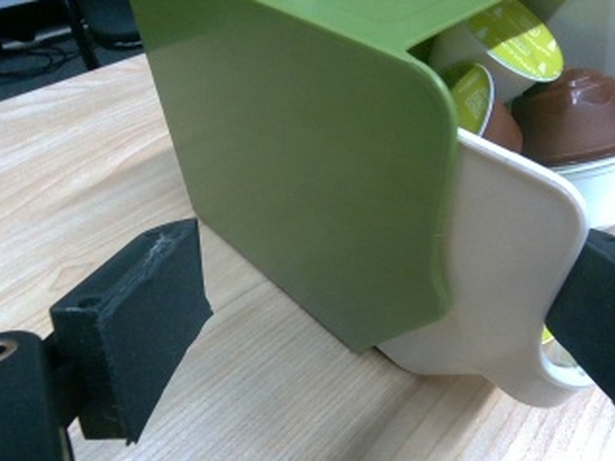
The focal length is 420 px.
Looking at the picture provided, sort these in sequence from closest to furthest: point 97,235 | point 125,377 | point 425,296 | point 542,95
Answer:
point 125,377 < point 425,296 < point 542,95 < point 97,235

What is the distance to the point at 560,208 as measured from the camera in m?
0.070

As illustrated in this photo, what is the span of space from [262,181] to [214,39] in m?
0.049

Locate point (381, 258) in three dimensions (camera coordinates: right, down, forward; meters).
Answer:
(0.023, 0.008, 0.126)

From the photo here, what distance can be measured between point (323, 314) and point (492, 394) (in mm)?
76

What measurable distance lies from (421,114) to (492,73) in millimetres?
80

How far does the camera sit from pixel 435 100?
0.083 meters

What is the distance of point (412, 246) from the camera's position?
0.112m

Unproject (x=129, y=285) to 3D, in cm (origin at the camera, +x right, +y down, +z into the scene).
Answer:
(-2.9, 0.9, 7.1)

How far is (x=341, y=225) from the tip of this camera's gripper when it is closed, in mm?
22

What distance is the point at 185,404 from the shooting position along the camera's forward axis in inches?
6.50

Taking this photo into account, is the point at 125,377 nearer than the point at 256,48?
Yes

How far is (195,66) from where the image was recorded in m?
0.146

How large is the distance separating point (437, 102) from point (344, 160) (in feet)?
0.116

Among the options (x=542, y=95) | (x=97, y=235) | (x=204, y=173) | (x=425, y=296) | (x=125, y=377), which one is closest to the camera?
(x=125, y=377)

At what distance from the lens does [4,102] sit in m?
0.318

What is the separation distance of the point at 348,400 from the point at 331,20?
135 mm

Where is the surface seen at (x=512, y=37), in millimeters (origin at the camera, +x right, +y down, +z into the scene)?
(75, -71, 148)

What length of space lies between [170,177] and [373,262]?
0.557 ft

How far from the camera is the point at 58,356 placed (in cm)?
6.7

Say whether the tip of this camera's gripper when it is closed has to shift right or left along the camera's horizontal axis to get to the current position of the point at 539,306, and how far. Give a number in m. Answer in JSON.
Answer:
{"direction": "right", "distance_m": 0.032}

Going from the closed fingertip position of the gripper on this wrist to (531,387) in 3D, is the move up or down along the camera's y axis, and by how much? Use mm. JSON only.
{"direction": "down", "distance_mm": 32}

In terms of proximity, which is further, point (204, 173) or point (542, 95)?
point (204, 173)

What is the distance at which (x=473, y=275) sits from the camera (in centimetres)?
9.3

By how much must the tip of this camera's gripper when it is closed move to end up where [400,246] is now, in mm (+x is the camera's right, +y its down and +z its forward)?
(9, -3, 3)

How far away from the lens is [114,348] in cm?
6.7

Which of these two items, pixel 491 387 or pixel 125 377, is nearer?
pixel 125 377
